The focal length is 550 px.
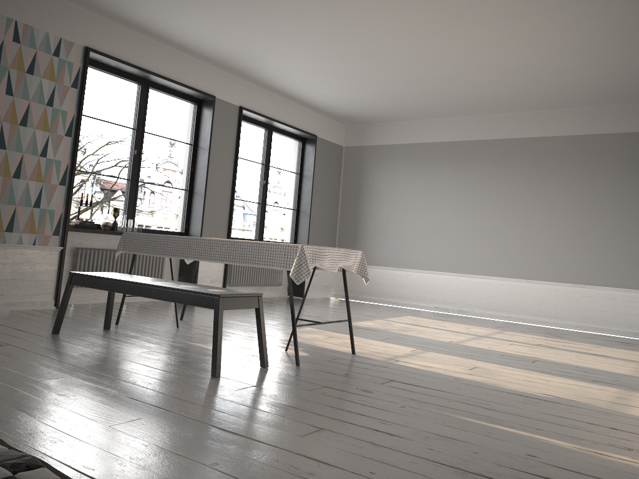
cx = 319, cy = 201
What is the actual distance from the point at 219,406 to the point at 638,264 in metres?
6.31

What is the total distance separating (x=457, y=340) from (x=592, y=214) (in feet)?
10.6

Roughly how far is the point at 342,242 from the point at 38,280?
5.23 metres

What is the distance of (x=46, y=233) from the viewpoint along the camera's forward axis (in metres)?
5.29

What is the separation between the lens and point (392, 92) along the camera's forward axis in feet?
24.8

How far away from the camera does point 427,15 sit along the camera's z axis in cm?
510

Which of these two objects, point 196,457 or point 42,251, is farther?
point 42,251

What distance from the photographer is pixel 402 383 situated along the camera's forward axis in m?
3.32

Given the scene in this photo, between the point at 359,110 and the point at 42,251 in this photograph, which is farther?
the point at 359,110

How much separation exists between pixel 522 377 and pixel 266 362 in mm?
1784

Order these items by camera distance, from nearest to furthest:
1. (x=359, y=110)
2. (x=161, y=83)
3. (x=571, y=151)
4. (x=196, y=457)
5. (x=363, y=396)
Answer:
(x=196, y=457), (x=363, y=396), (x=161, y=83), (x=571, y=151), (x=359, y=110)

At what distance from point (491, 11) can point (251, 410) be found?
158 inches

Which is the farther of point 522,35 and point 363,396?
point 522,35

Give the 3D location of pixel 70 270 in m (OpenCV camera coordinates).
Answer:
(-2.61, 0.72, 5.80)

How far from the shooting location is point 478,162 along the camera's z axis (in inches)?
327

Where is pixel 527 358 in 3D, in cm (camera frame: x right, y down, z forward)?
(175, 131, 464)

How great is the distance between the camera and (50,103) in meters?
5.30

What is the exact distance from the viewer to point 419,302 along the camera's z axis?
8.55m

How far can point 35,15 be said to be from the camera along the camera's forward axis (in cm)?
517

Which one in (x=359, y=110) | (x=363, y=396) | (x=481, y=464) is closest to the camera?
(x=481, y=464)

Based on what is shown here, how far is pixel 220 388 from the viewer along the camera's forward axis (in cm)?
287

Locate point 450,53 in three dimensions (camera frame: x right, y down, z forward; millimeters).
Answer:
(1416, -1609, 5980)

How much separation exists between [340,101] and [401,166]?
1597mm
